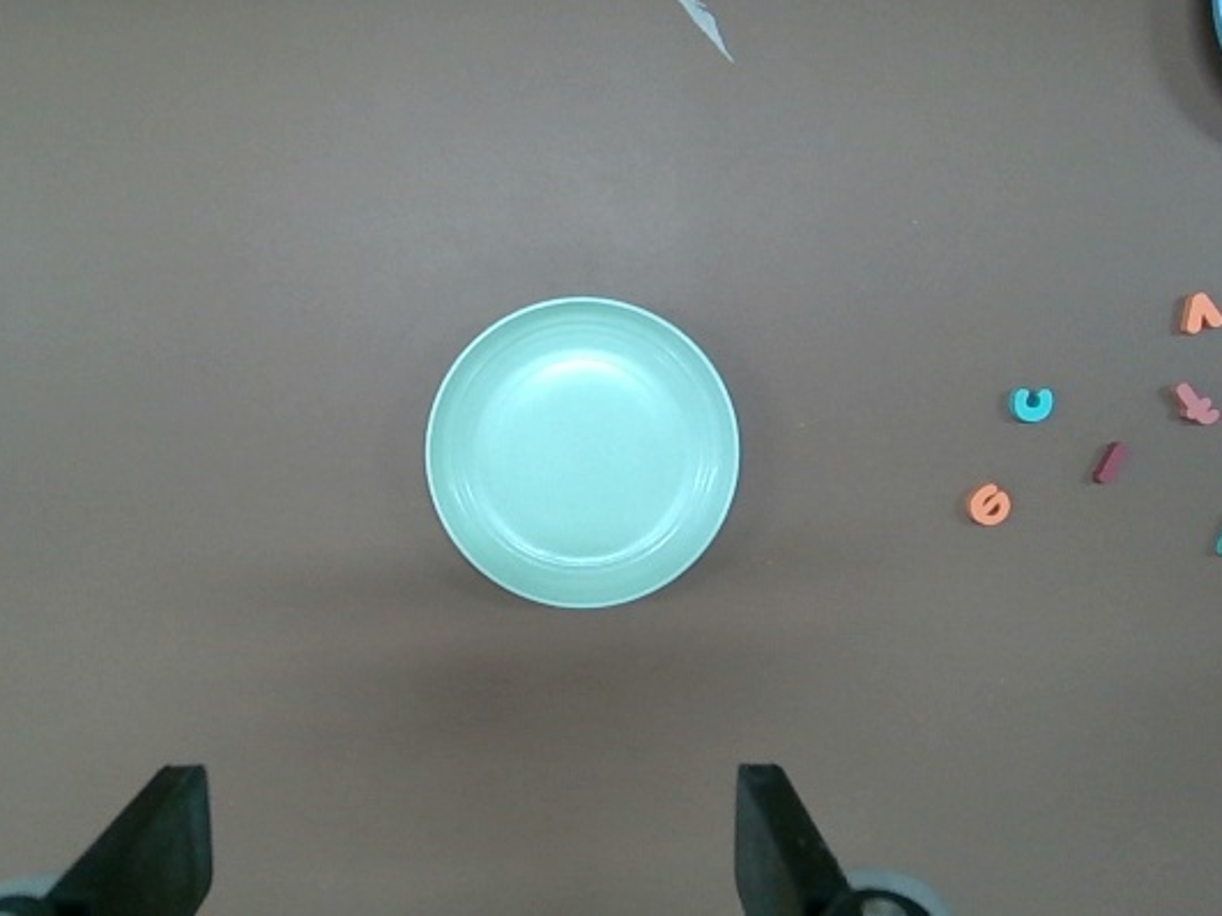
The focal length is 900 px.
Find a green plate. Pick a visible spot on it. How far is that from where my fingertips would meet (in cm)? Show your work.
Where the fingertips would meet: pixel (475, 784), depth ~ 16.4 cm
Green plate: pixel (583, 436), depth ~ 57.7 cm
Ahead = object depth - fingertip depth = 57.7 - 16.4 = 41.3 cm
Right of the fingertips ~ 4.4 cm
Down from the fingertips ~ -7.0 cm
Total distance = sqrt(ahead**2 + right**2 + down**2) = sqrt(41.3**2 + 4.4**2 + (-7.0)**2) = 42.1 cm
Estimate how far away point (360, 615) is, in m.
0.60
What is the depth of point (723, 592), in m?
0.59
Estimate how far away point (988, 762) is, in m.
0.60
